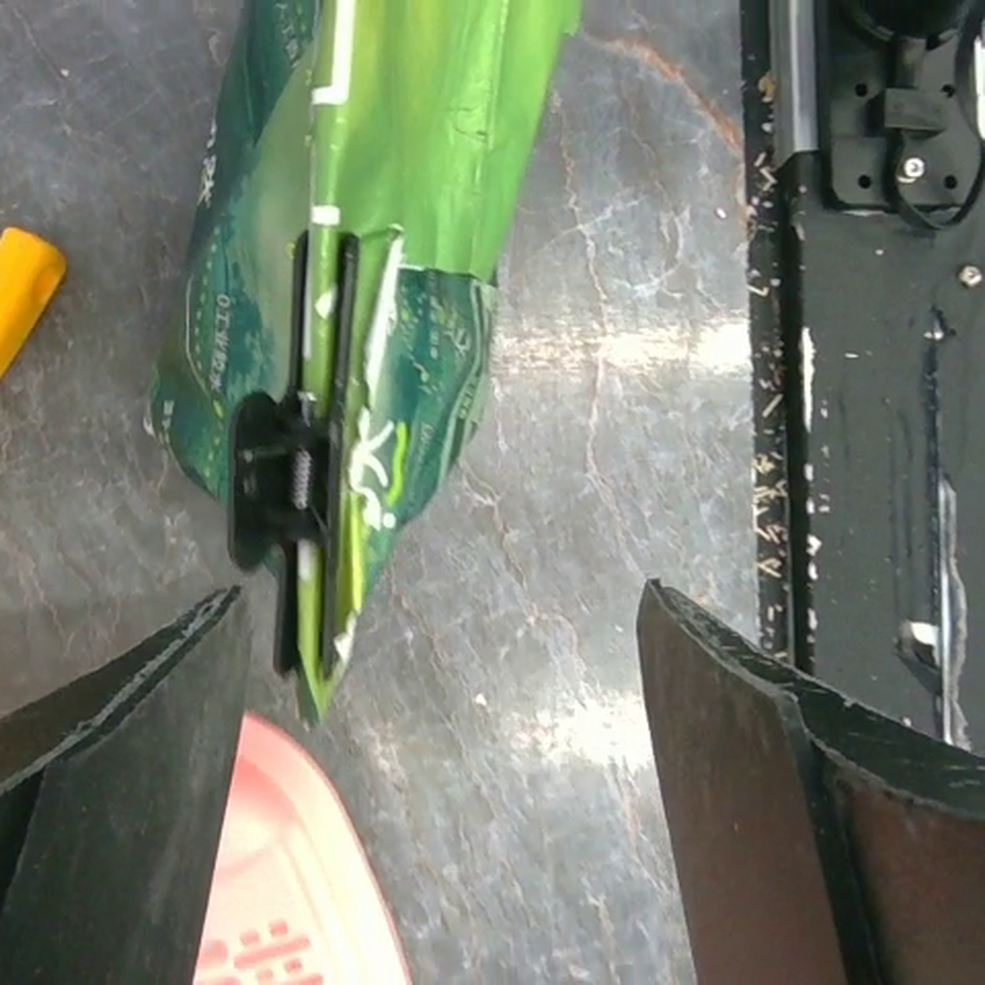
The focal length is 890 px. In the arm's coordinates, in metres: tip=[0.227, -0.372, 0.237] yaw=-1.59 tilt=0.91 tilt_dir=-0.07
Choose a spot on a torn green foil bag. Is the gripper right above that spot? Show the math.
Torn green foil bag: at (380, 93)
Spot straight below the gripper: (419, 552)
Error right in the image ≈ -0.011 m
Error up in the image ≈ 0.101 m
Image right, in the arm's axes = (cos(yaw), sin(yaw)) = (cos(-1.59), sin(-1.59)) = (-0.019, -1.000)
Image up, in the arm's axes = (-sin(yaw), cos(yaw)) = (1.000, -0.019)
Move = error right * image right + error up * image up = -0.011 * (-0.019, -1.000) + 0.101 * (1.000, -0.019) = (0.101, 0.009) m
Goal = tip + move = (0.227, -0.372) + (0.101, 0.009) = (0.328, -0.363) m
Distance to move = sqrt(0.101^2 + 0.009^2) = 0.101 m
Lined up (within 0.02 m)? 0.101 >= 0.02, so no
